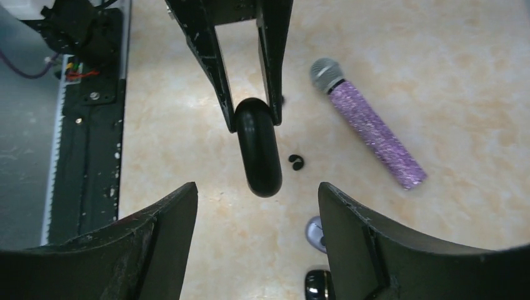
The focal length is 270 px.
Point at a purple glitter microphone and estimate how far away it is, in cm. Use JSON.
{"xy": [348, 101], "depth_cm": 40.4}
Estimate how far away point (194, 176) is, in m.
0.448
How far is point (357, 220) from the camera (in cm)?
9.2
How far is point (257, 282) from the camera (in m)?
0.403
